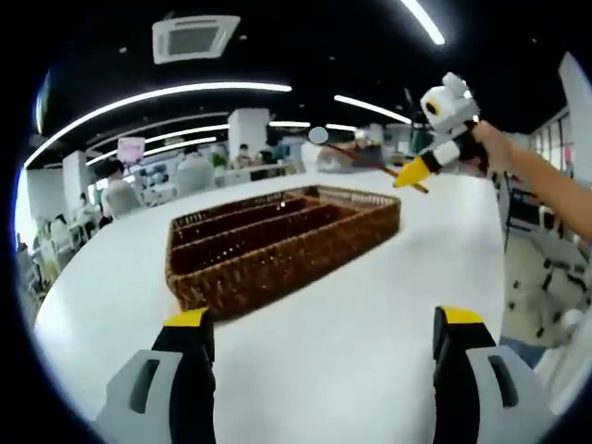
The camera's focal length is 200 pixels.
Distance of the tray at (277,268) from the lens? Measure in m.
Around 0.180 m

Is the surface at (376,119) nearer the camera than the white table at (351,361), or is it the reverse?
The white table at (351,361)

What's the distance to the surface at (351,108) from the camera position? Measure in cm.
Around 401.7 cm

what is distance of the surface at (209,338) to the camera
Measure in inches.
Around 3.2 in

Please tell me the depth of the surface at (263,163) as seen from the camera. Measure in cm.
Around 301.0 cm

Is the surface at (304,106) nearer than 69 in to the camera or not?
Nope

